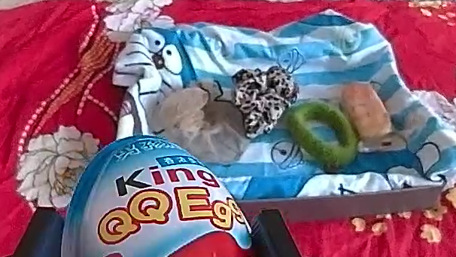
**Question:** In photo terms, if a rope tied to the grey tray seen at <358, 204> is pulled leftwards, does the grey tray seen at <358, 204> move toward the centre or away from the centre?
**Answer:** toward the centre

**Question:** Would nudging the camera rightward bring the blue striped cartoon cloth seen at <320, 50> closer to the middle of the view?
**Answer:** yes

